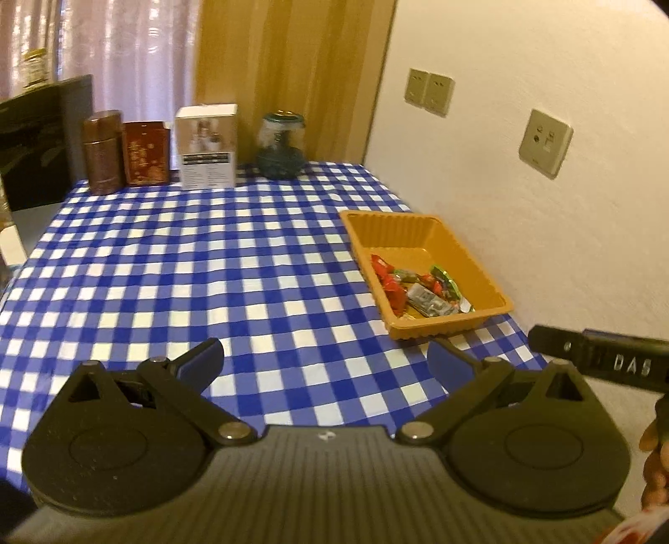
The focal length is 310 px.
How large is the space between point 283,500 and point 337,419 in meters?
0.29

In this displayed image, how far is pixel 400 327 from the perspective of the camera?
0.34m

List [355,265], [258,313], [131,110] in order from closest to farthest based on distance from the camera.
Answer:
[258,313] → [355,265] → [131,110]

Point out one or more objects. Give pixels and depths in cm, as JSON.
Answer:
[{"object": "checkered desk", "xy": [188, 272], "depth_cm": 45.8}]

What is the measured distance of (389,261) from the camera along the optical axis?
551 mm

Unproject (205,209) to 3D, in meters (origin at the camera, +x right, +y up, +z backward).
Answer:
(-0.248, 0.114, -0.609)

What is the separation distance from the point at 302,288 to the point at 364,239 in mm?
166

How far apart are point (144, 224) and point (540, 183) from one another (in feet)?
2.33

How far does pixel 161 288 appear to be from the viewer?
1.377 feet

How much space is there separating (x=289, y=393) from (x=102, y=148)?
0.66 metres

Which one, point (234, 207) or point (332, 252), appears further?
point (234, 207)

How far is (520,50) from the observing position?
0.36 m

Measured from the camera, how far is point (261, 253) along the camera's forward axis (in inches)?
20.52

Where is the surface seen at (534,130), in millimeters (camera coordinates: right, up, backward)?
(330, 212, -377)

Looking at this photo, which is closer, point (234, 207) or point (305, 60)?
point (234, 207)

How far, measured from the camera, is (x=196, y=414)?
0.211 ft

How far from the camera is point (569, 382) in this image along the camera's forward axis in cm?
6.9

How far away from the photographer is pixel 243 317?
1.333 feet
